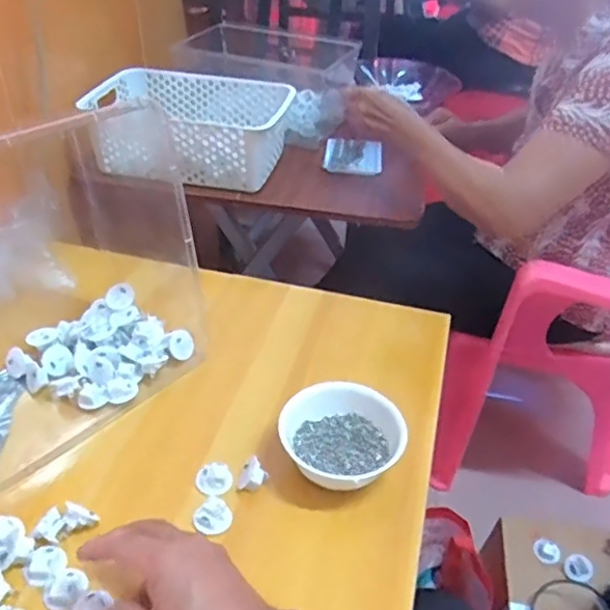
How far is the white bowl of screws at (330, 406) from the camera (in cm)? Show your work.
Edge pixels: (277, 435), (408, 435)
Real span ≈ 12.5 cm
Span in the image = 408 − 277 = 131 px
Focal length ≈ 630 px
Depth = focal length × real span / span in the image = 630 × 12.5 / 131 = 60.1 cm
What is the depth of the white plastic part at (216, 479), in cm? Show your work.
Edge pixels: (195, 479), (233, 479)
Real span ≈ 3.6 cm
Span in the image = 233 − 195 = 38 px
Depth = focal length × real span / span in the image = 630 × 3.6 / 38 = 59.7 cm
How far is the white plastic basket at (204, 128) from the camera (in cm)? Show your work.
Edge pixels: (75, 105), (285, 131)
Real span ≈ 34.9 cm
Span in the image = √((285 − 75)² + (131 − 105)²) = 212 px
Depth = focal length × real span / span in the image = 630 × 34.9 / 212 = 103.7 cm
